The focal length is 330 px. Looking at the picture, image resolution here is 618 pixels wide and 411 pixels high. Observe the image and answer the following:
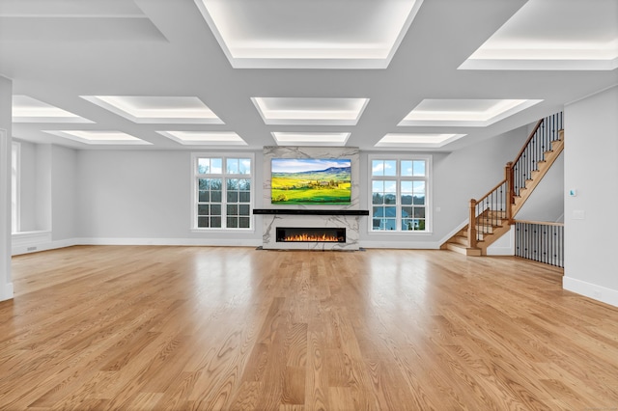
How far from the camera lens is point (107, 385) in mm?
2090

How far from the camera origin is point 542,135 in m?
7.88

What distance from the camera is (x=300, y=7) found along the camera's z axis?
3.08 m

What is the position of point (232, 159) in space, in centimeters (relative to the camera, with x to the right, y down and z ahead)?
(-224, -134, 972)

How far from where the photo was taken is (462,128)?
22.0 ft

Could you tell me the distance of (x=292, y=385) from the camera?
2.10 metres

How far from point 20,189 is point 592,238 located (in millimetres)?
11811

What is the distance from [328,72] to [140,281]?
13.3ft

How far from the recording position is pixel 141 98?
5.86m

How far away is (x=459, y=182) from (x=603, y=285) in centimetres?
552

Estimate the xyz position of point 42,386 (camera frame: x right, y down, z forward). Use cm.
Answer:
(-167, 113, 209)

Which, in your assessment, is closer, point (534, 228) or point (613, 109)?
point (613, 109)

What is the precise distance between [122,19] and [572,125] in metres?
5.87

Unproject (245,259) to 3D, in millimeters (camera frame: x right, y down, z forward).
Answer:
(-1382, 1171, 7277)

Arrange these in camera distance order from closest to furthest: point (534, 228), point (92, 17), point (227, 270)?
point (92, 17), point (227, 270), point (534, 228)

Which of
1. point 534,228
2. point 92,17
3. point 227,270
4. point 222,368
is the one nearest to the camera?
point 222,368

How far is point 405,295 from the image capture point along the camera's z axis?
4328 mm

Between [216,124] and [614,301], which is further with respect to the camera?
[216,124]

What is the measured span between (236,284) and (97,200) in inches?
276

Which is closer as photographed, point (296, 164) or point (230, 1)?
point (230, 1)

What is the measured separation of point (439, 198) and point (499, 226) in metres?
1.75

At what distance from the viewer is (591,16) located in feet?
10.5

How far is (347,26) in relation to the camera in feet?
11.2
